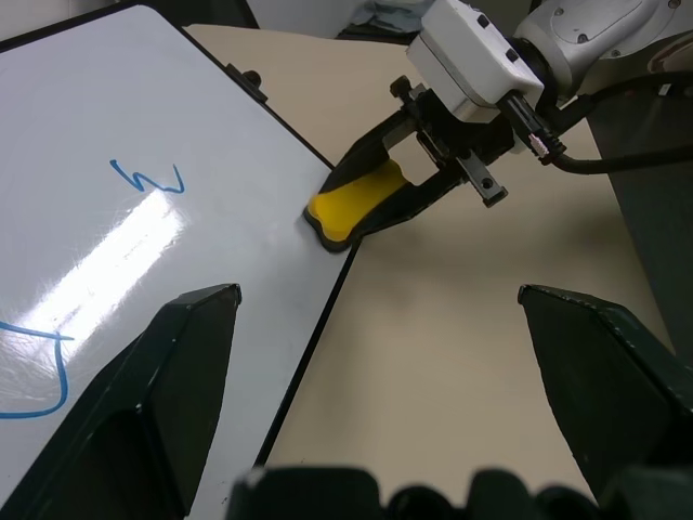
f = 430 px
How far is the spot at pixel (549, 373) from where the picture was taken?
Its depth is about 9.0 cm.
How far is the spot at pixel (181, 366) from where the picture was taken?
Its depth is about 6.8 cm.
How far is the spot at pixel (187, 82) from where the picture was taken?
Its depth is about 25.2 cm.
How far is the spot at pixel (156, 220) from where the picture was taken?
Its depth is about 19.8 cm.
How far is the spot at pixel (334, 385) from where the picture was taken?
Its depth is about 23.4 cm.
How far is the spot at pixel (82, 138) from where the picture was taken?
Its depth is about 19.4 cm.
